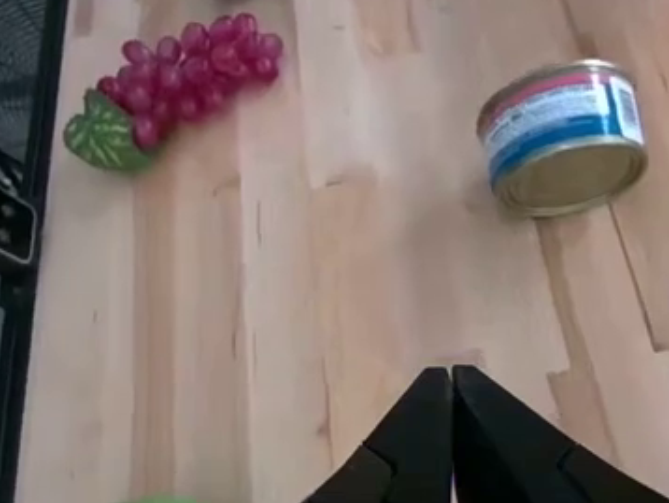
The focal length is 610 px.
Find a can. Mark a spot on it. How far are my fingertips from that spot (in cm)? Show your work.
Where the fingertips would meet: at (461, 403), depth ≈ 10.9 cm
Can: at (561, 120), depth ≈ 28.7 cm
Ahead = object depth - fingertip depth = 28.7 - 10.9 = 17.8 cm
Right of the fingertips ≈ 6.5 cm
Down from the fingertips ≈ -10.2 cm
Straight-line distance = √(ahead² + right² + down²) = √(17.8² + 6.5² + (-10.2)²) = 21.5 cm
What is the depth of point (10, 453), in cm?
35.3
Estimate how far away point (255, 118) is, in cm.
41.8
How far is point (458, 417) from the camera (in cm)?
9.1
